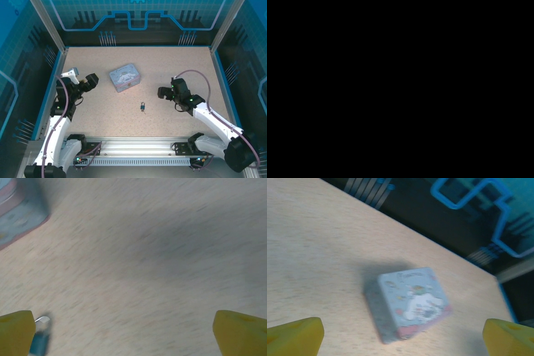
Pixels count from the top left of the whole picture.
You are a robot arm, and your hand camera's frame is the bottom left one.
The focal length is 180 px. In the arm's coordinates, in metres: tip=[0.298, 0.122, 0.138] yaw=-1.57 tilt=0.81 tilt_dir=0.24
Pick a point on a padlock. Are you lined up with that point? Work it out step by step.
Padlock: at (39, 343)
Where the gripper would land if lowered vertically: (149, 316)
Gap right in the image: about -0.142 m
Gap up in the image: about -0.033 m
Image right, in the arm's axes = (cos(yaw), sin(yaw)) = (cos(-1.57), sin(-1.57)) = (0.001, -1.000)
Image up, in the arm's axes = (-sin(yaw), cos(yaw)) = (1.000, 0.001)
Move = gap right * image right + gap up * image up = -0.142 * (0.001, -1.000) + (-0.033) * (1.000, 0.001) = (-0.033, 0.142) m
New position = tip + move = (0.298, 0.122) + (-0.033, 0.142) = (0.265, 0.264) m
Distance to move = sqrt((-0.033)^2 + 0.142^2) = 0.146 m
Lined up (within 0.02 m)? 0.146 >= 0.02, so no
